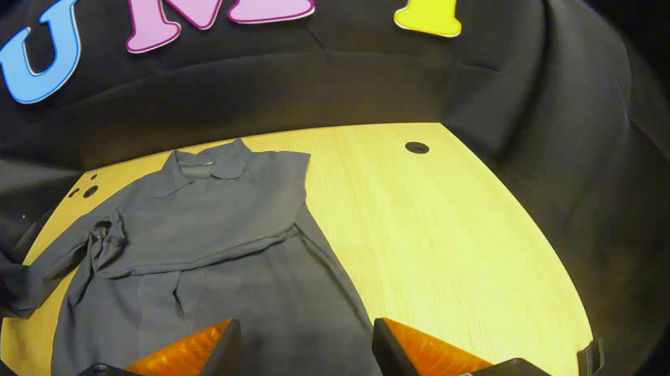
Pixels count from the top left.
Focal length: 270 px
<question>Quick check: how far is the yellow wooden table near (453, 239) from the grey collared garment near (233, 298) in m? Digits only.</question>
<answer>0.319</answer>
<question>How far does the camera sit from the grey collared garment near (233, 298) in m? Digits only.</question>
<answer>0.271</answer>
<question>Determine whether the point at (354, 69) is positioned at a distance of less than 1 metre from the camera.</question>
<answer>Yes</answer>
